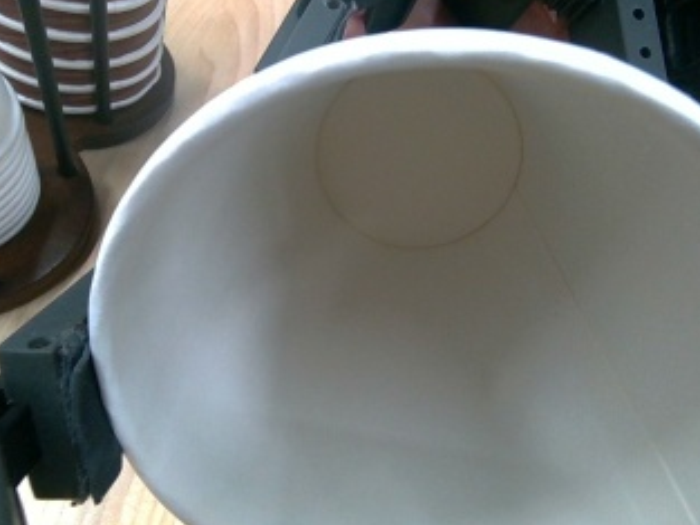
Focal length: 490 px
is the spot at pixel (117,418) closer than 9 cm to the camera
Yes.
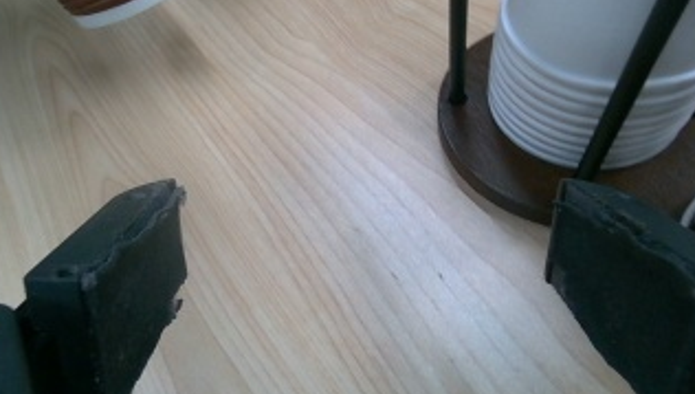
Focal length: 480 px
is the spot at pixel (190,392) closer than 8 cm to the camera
No.
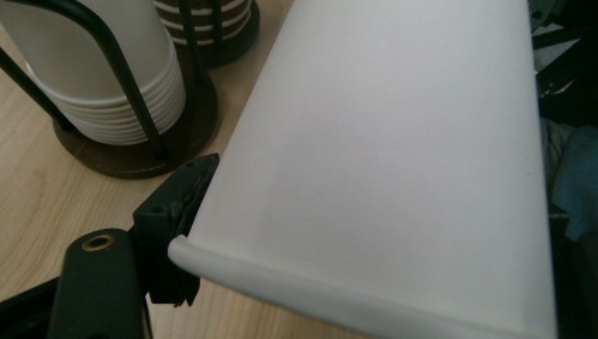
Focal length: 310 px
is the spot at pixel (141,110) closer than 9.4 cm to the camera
No.
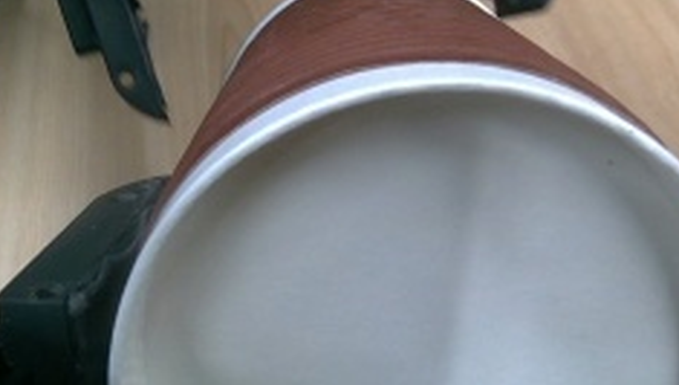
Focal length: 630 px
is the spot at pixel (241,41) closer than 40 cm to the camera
Yes.
